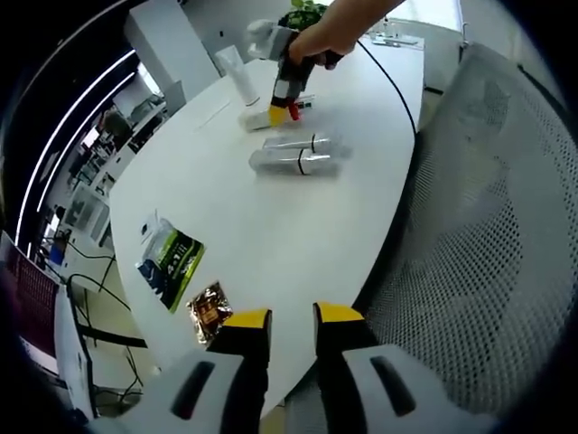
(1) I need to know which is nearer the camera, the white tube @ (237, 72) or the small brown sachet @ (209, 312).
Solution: small brown sachet
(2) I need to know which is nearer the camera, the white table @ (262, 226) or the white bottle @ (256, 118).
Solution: white table
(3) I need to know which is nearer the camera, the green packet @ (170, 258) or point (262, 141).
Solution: green packet @ (170, 258)
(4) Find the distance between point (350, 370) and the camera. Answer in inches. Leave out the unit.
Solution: 1.8
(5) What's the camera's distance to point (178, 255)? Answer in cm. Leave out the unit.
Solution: 25.6
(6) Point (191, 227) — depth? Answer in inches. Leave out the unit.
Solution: 11.0
